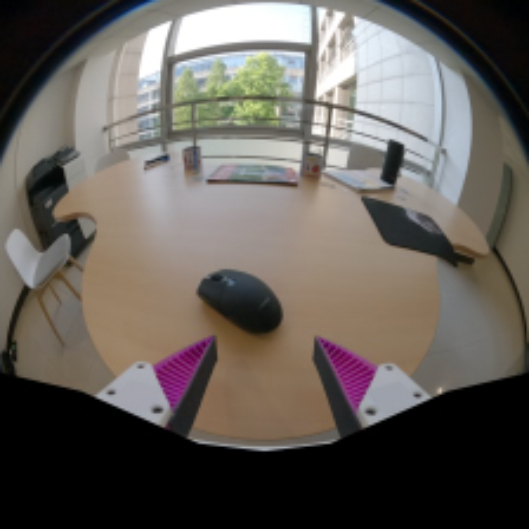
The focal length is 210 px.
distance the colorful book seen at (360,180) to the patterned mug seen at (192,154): 24.5 inches
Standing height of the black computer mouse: 1.4 inches
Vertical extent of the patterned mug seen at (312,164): 3.1 inches
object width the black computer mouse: 2.1 inches
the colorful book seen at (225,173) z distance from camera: 24.5 inches
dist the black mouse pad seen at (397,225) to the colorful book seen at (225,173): 21.2 inches
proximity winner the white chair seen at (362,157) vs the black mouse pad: The black mouse pad
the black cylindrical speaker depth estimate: 25.3 inches
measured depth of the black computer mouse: 8.6 inches
